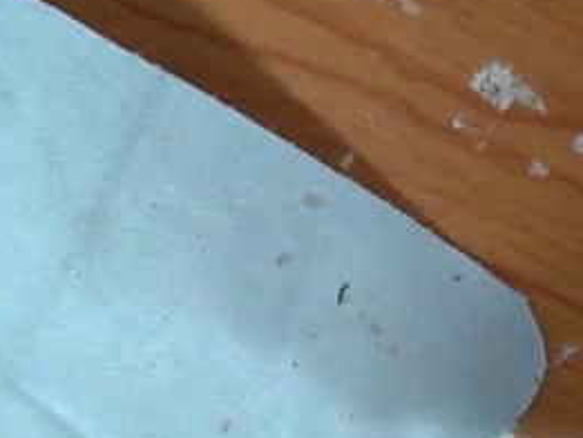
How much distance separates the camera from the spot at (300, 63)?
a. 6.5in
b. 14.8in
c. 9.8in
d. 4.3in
d

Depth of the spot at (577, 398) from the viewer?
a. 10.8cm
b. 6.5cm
a

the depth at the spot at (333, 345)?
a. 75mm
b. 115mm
b

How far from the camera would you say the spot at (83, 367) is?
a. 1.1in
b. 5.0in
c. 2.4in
b

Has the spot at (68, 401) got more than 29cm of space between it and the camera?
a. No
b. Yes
a

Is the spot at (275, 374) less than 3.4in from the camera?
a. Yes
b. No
b

